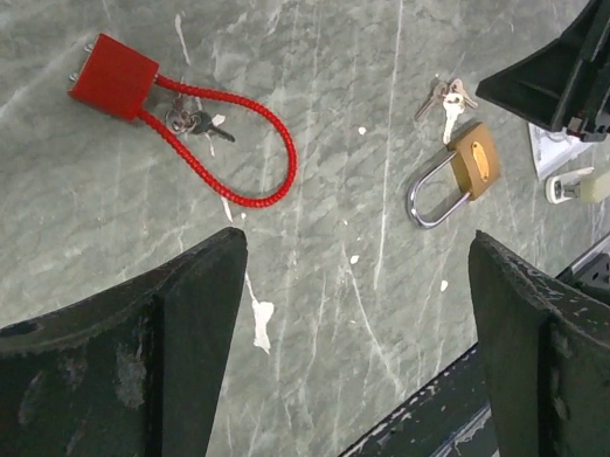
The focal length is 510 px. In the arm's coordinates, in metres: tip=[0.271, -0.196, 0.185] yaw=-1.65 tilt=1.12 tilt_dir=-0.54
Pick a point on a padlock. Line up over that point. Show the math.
Padlock: pixel (472, 158)
Spot straight below the gripper: (152, 220)
Error right in the image ≈ 0.262 m
Error up in the image ≈ 0.051 m
Image right, in the arm's axes = (cos(yaw), sin(yaw)) = (cos(-1.65), sin(-1.65)) = (-0.079, -0.997)
Image up, in the arm's axes = (-sin(yaw), cos(yaw)) = (0.997, -0.079)
Move = error right × image right + error up × image up = 0.262 × (-0.079, -0.997) + 0.051 × (0.997, -0.079) = (0.030, -0.265) m
Goal = tip + move = (0.271, -0.196) + (0.030, -0.265) = (0.301, -0.461) m
Length of the move = √(0.030² + (-0.265)²) = 0.267 m
Already lined up (within 0.02 m)? 0.267 ≥ 0.02, so no
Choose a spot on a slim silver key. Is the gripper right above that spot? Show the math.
Slim silver key: pixel (452, 99)
Spot straight below the gripper: (152, 220)
Error right in the image ≈ 0.247 m
Error up in the image ≈ 0.102 m
Image right, in the arm's axes = (cos(yaw), sin(yaw)) = (cos(-1.65), sin(-1.65)) = (-0.079, -0.997)
Image up, in the arm's axes = (-sin(yaw), cos(yaw)) = (0.997, -0.079)
Move = error right × image right + error up × image up = 0.247 × (-0.079, -0.997) + 0.102 × (0.997, -0.079) = (0.082, -0.254) m
Goal = tip + move = (0.271, -0.196) + (0.082, -0.254) = (0.353, -0.450) m
Length of the move = √(0.082² + (-0.254)²) = 0.267 m
Lined up (within 0.02 m)? 0.267 ≥ 0.02, so no
